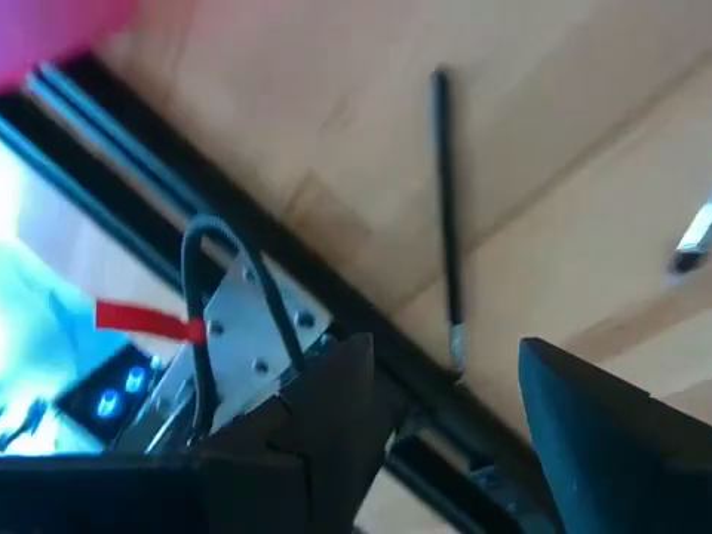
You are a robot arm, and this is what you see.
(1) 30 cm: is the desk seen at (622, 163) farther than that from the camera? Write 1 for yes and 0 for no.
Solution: 0
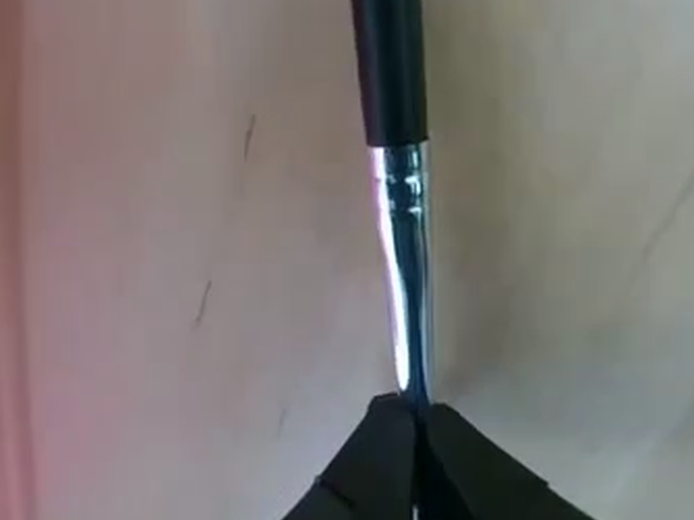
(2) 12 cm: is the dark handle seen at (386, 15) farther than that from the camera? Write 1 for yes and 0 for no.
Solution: 0
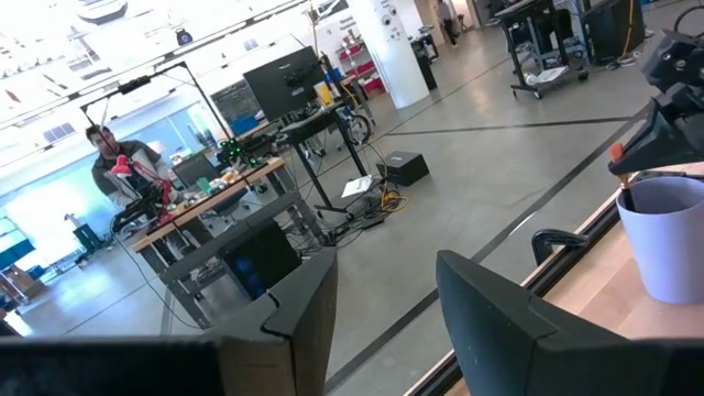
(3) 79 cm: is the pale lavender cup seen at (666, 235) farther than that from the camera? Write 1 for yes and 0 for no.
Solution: 0
